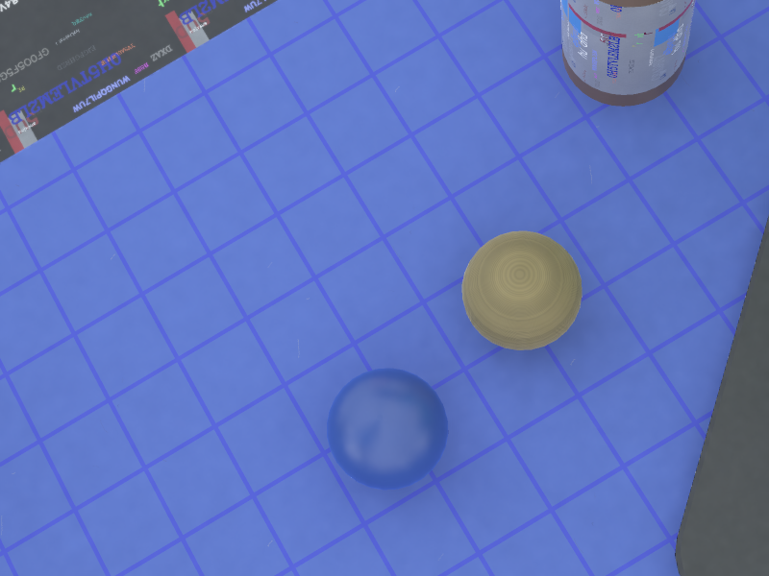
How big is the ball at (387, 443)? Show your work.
Actual size ≈ 5.5 cm
Edge pixels: (387, 369), (387, 489)
Size in the image = 489 - 369 = 120 px
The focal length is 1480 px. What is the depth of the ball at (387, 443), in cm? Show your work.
Distance from the camera = focal length * actual size / size in the image = 1480 * 5.5 / 120 = 67.8 cm
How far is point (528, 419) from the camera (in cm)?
71.3
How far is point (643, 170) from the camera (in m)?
0.740
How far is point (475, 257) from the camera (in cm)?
69.4
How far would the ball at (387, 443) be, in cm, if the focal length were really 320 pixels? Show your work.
Distance from the camera = focal length * actual size / size in the image = 320 * 5.5 / 120 = 14.7 cm
